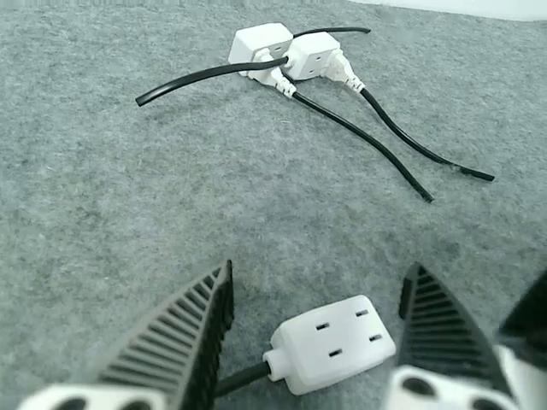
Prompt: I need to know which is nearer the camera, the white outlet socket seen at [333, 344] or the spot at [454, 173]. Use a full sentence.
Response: Of the white outlet socket seen at [333, 344] and the spot at [454, 173], the one in front from the camera's view is the white outlet socket seen at [333, 344].

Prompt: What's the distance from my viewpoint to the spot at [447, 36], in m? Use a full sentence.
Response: The distance from the camera to the spot at [447, 36] is 0.465 m.

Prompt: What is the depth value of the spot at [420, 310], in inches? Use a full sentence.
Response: The spot at [420, 310] appears at a camera distance of 3.9 in.

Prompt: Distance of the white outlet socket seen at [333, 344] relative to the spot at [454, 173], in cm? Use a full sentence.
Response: From the spot at [454, 173] to the white outlet socket seen at [333, 344] it is 19.3 cm.

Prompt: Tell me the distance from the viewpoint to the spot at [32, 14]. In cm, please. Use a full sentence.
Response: The z-distance from the camera to the spot at [32, 14] is 28.9 cm.

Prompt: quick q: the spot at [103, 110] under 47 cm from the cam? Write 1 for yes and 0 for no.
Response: 1

